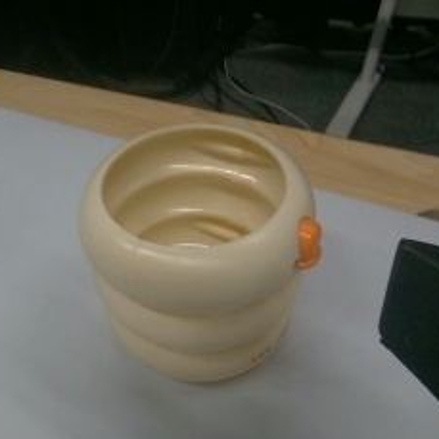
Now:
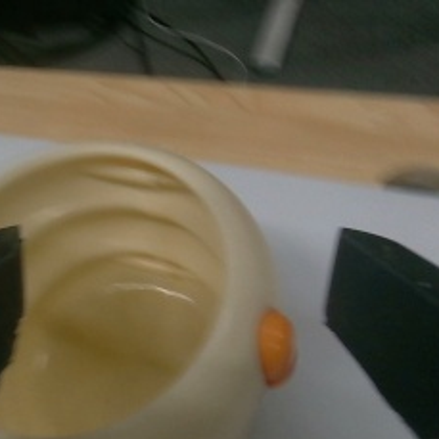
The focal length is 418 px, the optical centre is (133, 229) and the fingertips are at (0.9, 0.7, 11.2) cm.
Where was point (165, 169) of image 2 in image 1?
[257, 143]
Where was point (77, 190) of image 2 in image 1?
[184, 157]
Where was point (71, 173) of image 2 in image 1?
[183, 144]
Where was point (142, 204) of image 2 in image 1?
[229, 172]
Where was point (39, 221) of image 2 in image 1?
[153, 176]
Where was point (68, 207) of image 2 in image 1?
[175, 169]
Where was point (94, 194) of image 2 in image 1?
[196, 162]
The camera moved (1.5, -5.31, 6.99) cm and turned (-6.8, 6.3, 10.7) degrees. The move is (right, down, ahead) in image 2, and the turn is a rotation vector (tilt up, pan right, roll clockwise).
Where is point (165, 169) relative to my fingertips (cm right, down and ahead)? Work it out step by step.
In image 1: (257, 143)
Lens distortion: small
Without the rotation = (257, 143) rotated by (6.8, -6.3, -10.7) degrees = (189, 75)
Parallax in y = 75 - 169 = -94 px
Pixels from centre = 75 - 229 = -154 px
Depth = (focal length · move down - pixels from centre · move ahead) / parallax = (418 · (-5.31) - (-154) · 6.99) / (-94) = (-2219.58 - (-1076.46)) / (-94) = -1143.12 / (-94) = 12.2 cm
Right of the camera = (x - centre x) · depth / focal length = (165 - 133) · 12.2 / 418 = 0.9 cm
Down from the camera = (y - centre y) · depth / focal length = (169 - 229) · 12.2 / 418 = -1.8 cm
From the fingertips = (right, down, depth) - fingertips = (0.9, -1.8, 12.2) - (0.9, 0.7, 11.2) = (0.0, -2.5, 1.0) cm
Would closing now pinch that exact spot? no
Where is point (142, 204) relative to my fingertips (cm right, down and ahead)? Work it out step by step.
In image 1: (229, 172)
Lens distortion: small
Without the rotation = (229, 172) rotated by (6.8, -6.3, -10.7) degrees = (167, 109)
Parallax in y = 109 - 204 = -95 px
Pixels from centre = 109 - 229 = -120 px
Depth = (focal length · move down - pixels from centre · move ahead) / parallax = (418 · (-5.31) - (-120) · 6.99) / (-95) = (-2219.58 - (-838.8)) / (-95) = -1380.78 / (-95) = 14.5 cm
Right of the camera = (x - centre x) · depth / focal length = (142 - 133) · 14.5 / 418 = 0.3 cm
Down from the camera = (y - centre y) · depth / focal length = (204 - 229) · 14.5 / 418 = -0.9 cm
From the fingertips = (right, down, depth) - fingertips = (0.3, -0.9, 14.5) - (0.9, 0.7, 11.2) = (-0.6, -1.6, 3.3) cm
Would closing now pinch that exact spot? no
